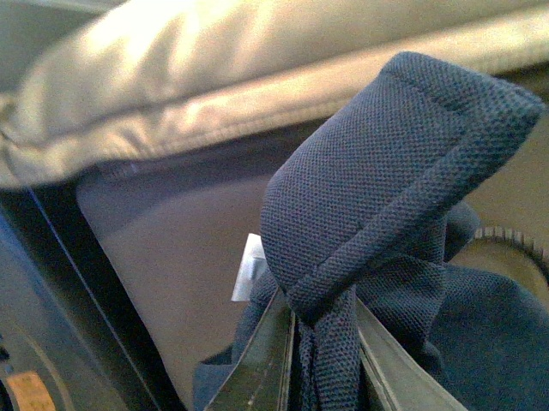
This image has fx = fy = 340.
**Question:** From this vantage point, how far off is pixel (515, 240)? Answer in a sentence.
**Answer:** From the viewpoint of this photo, pixel (515, 240) is 24.4 centimetres away.

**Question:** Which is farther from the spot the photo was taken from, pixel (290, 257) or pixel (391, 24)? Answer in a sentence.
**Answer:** Ranking pixel (290, 257) and pixel (391, 24) by depth, the farther comes out as pixel (391, 24).

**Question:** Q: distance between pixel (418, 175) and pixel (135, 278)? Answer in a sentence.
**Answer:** In the real scene, pixel (418, 175) and pixel (135, 278) are separated by 26.6 centimetres, point to point.

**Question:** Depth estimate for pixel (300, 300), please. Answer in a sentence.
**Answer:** Measured from the camera, pixel (300, 300) is 6.7 centimetres away.

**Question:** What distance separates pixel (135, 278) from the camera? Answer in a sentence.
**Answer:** From the viewpoint of this photo, pixel (135, 278) is 27.8 centimetres away.

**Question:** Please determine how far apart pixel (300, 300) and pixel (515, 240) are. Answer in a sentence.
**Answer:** distance from pixel (300, 300) to pixel (515, 240) is roughly 24.5 centimetres

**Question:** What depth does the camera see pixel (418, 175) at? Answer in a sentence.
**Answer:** Seen from the camera, pixel (418, 175) lies at a depth of 6.1 centimetres.

